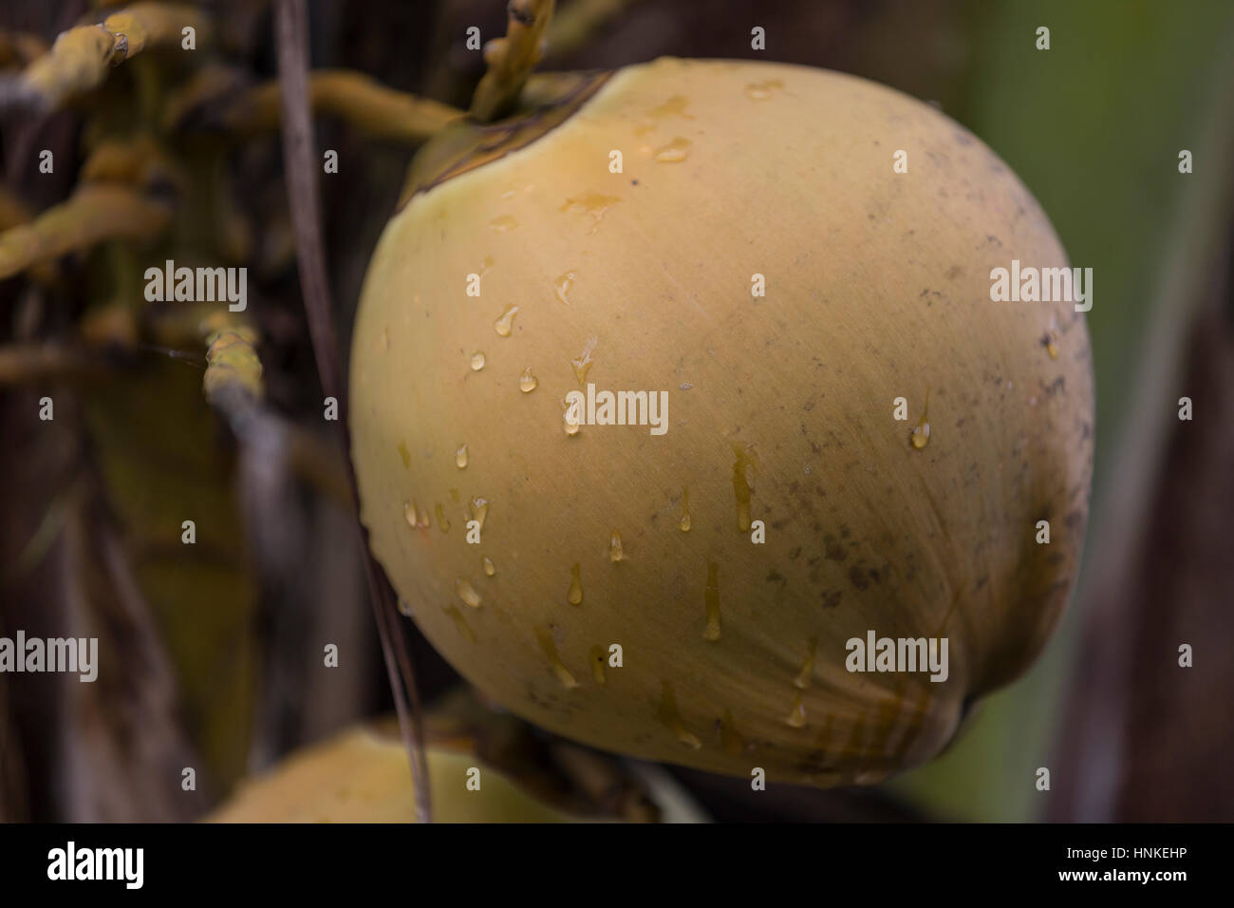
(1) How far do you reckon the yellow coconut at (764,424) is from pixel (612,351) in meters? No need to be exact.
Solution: About 0.04 metres apart.
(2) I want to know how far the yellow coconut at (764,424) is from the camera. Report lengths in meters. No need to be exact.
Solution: It's about 0.40 metres away.
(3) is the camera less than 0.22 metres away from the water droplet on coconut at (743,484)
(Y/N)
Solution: N
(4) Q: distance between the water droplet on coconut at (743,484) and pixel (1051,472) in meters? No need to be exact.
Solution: roughly 0.09 metres
